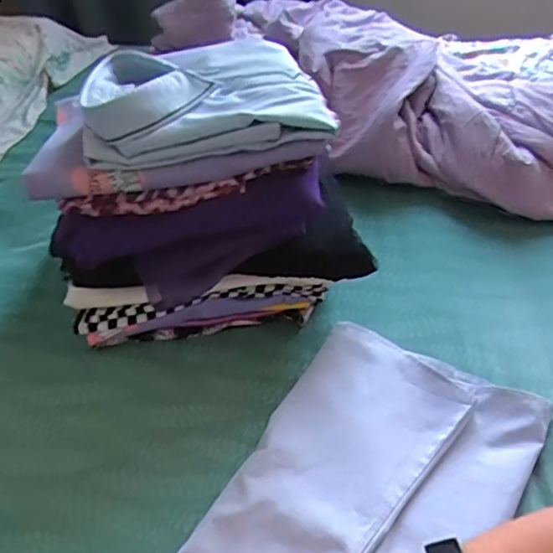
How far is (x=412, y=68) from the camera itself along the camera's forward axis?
816mm

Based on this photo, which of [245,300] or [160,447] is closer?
[160,447]

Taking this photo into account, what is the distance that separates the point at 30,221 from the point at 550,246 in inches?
28.05

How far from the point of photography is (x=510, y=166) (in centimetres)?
72.5

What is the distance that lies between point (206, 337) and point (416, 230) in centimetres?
30.8

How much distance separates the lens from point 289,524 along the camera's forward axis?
0.439 m

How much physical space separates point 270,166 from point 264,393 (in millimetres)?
226

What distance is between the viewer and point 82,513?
1.561ft

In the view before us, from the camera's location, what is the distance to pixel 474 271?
0.666 meters

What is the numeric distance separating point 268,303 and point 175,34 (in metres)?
0.569

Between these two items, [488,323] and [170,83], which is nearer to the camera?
[170,83]

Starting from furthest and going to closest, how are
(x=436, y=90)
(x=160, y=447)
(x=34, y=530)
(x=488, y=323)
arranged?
(x=436, y=90), (x=488, y=323), (x=160, y=447), (x=34, y=530)

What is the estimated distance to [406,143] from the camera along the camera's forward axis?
2.518 ft

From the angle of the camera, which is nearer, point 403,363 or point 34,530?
point 34,530

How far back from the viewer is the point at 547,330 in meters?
0.584

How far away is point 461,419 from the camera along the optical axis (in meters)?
0.503

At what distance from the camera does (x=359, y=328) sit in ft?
1.902

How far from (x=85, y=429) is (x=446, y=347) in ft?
1.240

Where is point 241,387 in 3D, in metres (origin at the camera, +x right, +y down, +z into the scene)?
(-0.036, 0.114, 0.564)

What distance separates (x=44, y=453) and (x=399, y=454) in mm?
329

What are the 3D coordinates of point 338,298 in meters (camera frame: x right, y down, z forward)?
(0.074, 0.026, 0.652)

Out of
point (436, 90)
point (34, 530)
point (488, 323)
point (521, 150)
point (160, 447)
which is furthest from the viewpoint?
point (436, 90)

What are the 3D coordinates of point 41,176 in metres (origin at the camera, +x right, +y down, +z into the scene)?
(-0.206, -0.088, 0.481)
